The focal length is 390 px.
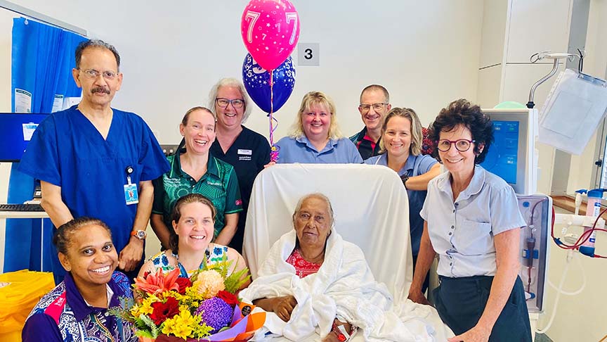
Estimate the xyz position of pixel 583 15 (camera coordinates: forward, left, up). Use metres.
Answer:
(2.83, -2.01, 1.11)

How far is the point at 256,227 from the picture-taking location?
6.43 ft

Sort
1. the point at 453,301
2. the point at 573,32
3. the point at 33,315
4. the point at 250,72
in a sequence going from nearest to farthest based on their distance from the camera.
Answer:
the point at 33,315
the point at 453,301
the point at 250,72
the point at 573,32

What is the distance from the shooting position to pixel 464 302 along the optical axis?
5.18 ft

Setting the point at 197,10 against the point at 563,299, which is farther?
the point at 197,10

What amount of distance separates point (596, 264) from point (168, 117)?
10.6 ft

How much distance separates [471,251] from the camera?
5.01 ft

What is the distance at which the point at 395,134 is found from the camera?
2027mm

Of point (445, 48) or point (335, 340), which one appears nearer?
point (335, 340)

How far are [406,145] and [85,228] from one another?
1510mm

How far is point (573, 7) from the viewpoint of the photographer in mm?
2836

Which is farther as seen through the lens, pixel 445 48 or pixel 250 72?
pixel 445 48

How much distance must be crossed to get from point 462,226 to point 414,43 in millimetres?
2246

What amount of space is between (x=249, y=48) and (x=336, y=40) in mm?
1381

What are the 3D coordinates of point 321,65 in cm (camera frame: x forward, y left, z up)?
(337, -15, 90)

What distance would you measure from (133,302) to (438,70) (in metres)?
3.02

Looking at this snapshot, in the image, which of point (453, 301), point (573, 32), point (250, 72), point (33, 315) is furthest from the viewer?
point (573, 32)

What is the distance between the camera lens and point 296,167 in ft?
6.57

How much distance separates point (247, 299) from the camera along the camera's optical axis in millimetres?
1658

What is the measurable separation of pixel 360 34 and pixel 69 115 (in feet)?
7.89

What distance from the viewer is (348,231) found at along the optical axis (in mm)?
1987

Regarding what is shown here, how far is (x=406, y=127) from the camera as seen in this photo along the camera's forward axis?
203 cm

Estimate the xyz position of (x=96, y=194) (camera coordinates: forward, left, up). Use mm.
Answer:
(1697, 891, -101)
